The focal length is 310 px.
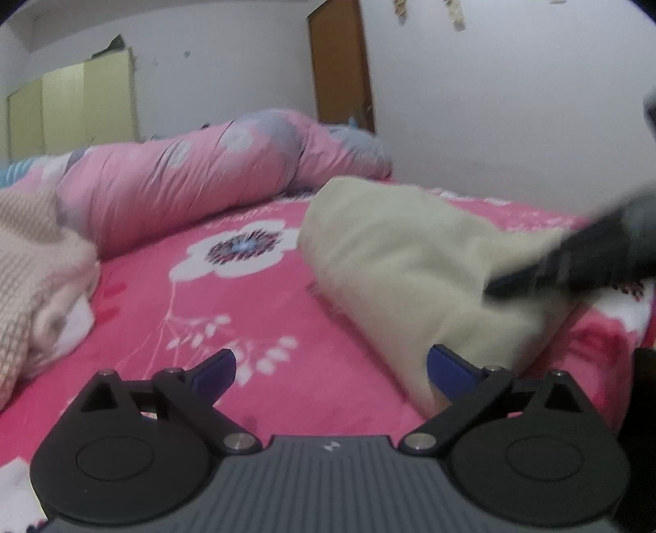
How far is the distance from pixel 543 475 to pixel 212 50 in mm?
2893

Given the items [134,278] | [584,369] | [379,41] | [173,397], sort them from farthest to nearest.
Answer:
[379,41] → [134,278] → [584,369] → [173,397]

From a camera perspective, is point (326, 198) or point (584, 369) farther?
point (326, 198)

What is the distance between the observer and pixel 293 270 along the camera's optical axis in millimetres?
375

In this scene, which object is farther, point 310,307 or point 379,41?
point 379,41

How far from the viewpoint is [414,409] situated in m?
0.159

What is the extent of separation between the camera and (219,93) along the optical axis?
201.9 cm

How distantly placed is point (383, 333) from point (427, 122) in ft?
5.491

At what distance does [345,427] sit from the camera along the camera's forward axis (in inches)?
6.04

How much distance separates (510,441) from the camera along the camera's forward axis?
55mm

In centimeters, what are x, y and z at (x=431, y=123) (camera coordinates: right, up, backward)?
(55.2, 89.3, -145.1)

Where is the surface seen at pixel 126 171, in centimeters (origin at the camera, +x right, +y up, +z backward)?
(-43.7, 24.2, -51.0)

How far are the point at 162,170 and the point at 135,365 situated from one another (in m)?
0.509

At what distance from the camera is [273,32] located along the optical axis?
198.4 cm

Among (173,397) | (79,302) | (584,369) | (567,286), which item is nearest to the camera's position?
(173,397)

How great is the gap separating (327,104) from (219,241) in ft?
7.229

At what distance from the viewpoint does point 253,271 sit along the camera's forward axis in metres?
0.390

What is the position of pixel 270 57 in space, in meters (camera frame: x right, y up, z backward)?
(-0.528, 1.977, -2.071)

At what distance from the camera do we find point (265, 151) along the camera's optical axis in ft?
2.347

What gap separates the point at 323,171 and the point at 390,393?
32.39 inches

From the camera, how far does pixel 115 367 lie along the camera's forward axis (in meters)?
0.217

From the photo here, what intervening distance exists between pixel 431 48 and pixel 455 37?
0.592ft

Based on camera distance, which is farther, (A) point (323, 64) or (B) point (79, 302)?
(A) point (323, 64)
